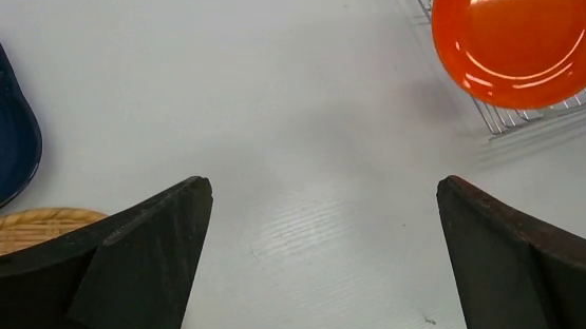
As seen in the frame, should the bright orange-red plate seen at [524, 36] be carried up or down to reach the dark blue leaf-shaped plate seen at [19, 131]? down
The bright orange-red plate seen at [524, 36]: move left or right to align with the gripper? left
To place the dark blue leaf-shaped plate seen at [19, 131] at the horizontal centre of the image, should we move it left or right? right
